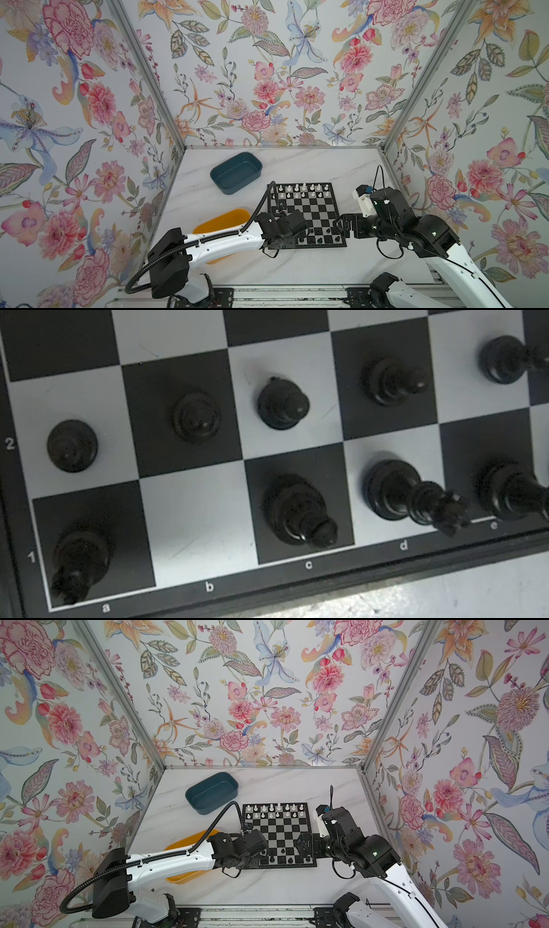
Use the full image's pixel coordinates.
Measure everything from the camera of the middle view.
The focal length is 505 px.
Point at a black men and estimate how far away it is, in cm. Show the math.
Location: (394, 380)
Opposite edges: (365, 393), (417, 367)
Size in the image = sqrt((417 - 365)^2 + (393 - 367)^2) = 58 px
Real size: about 1.8 cm
Depth = focal length * real size / size in the image = 505 * 1.8 / 58 = 15.7 cm
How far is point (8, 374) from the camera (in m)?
0.160
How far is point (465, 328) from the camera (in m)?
0.178
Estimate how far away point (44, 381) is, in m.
0.161
